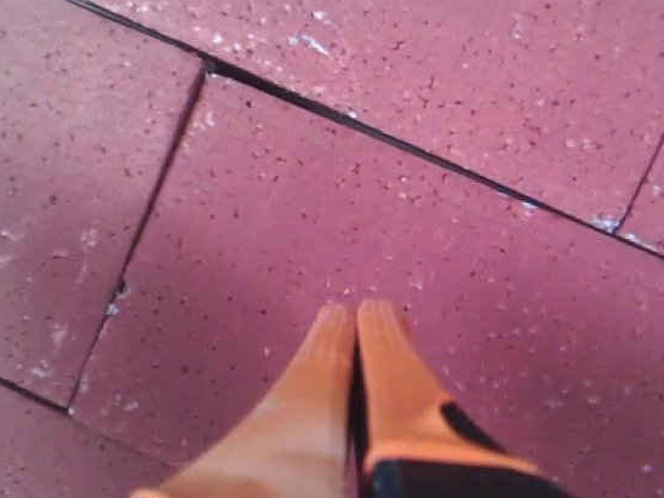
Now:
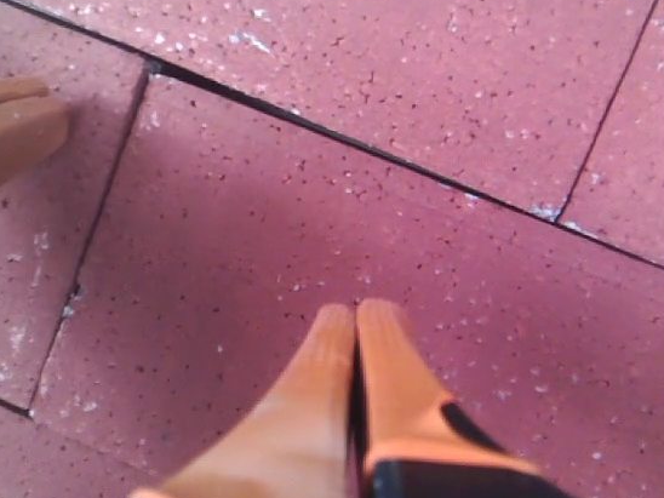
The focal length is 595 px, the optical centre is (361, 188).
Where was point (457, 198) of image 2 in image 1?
[514, 206]
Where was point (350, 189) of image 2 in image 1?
[405, 194]
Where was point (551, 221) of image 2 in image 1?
[610, 232]
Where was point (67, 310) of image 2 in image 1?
[111, 308]
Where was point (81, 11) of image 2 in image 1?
[139, 8]
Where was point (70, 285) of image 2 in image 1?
[116, 283]
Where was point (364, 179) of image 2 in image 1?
[419, 185]
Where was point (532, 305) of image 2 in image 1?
[587, 317]
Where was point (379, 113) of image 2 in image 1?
[438, 118]
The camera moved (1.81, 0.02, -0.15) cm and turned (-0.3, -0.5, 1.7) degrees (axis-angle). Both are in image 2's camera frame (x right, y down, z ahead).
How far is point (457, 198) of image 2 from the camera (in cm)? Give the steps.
In image 1: (514, 206)
Lens distortion: small
With the camera's turn undone = (514, 206) rotated by (0.3, 0.5, -1.7) degrees = (520, 198)
Shift in x = 520 - 457 = 63 px
Pixels from centre = 520 - 361 = 159 px
Depth = (focal length × move right - pixels from centre × move ahead) / shift = (595 × 1.81 - 159 × (-0.15)) / 63 = (1076.95 - (-23.85)) / 63 = 1100.8 / 63 = 17.5 cm
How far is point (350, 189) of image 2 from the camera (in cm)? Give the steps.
In image 1: (405, 194)
Lens distortion: small
With the camera's turn undone = (405, 194) rotated by (0.3, 0.5, -1.7) degrees = (410, 190)
Shift in x = 410 - 350 = 60 px
Pixels from centre = 410 - 361 = 49 px
Depth = (focal length × move right - pixels from centre × move ahead) / shift = (595 × 1.81 - 49 × (-0.15)) / 60 = (1076.95 - (-7.35)) / 60 = 1084.3 / 60 = 18.1 cm
